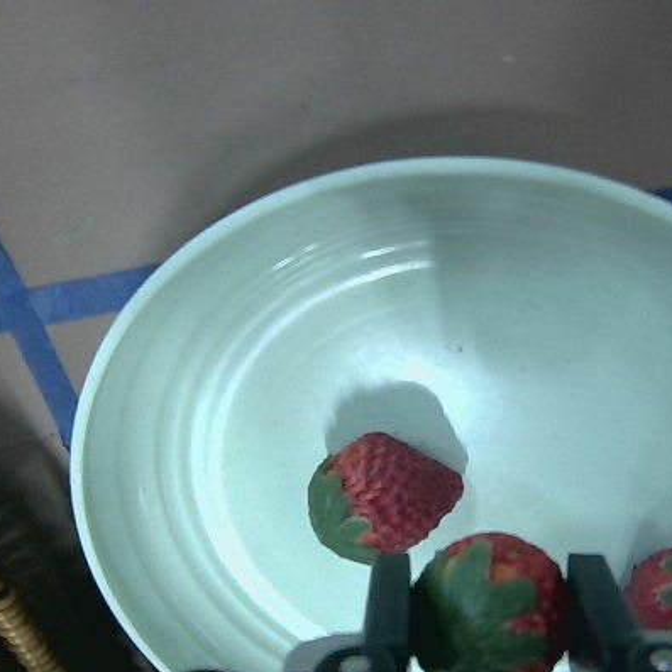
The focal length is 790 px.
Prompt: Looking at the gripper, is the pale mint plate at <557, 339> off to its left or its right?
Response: Right.

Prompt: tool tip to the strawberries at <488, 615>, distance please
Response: 22 mm.

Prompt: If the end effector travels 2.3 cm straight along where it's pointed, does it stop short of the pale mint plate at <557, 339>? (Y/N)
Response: Y.

